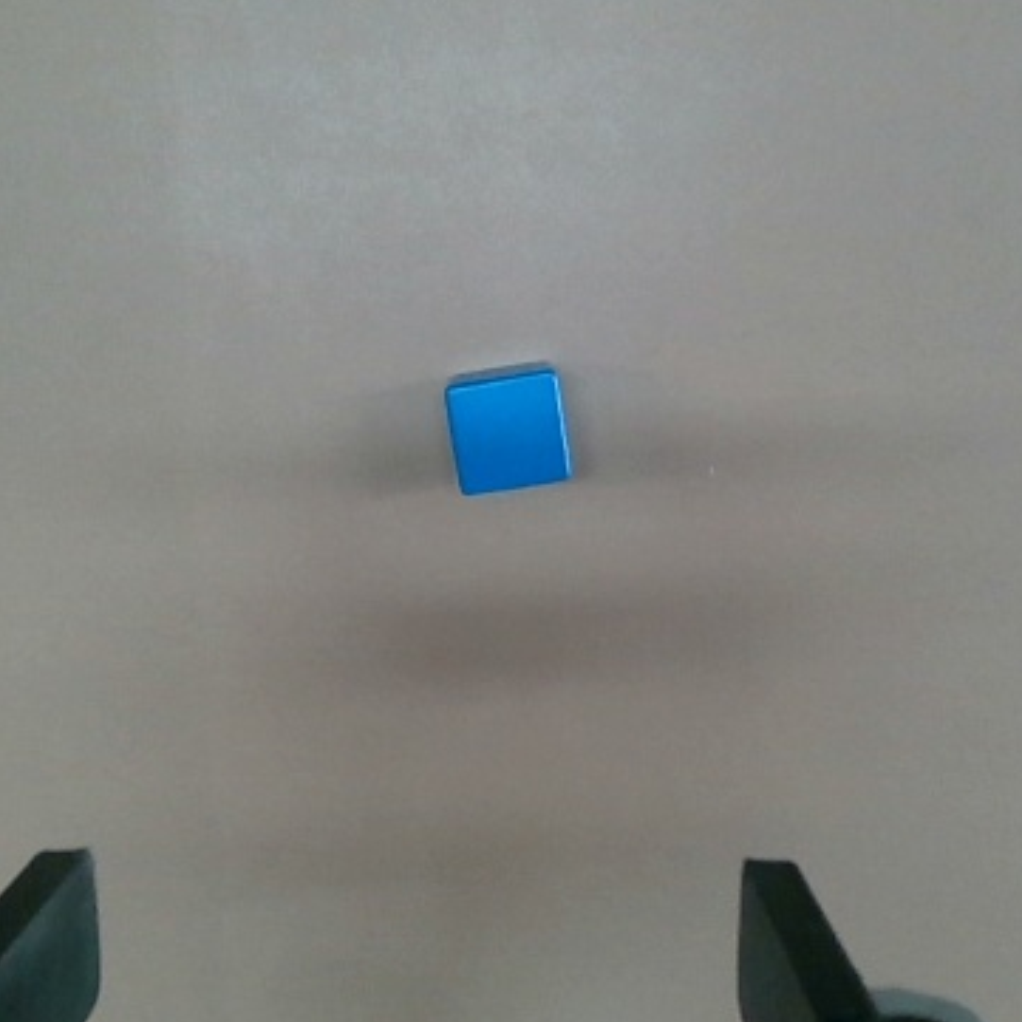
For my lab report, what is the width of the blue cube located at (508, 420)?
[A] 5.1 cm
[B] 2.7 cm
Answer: A
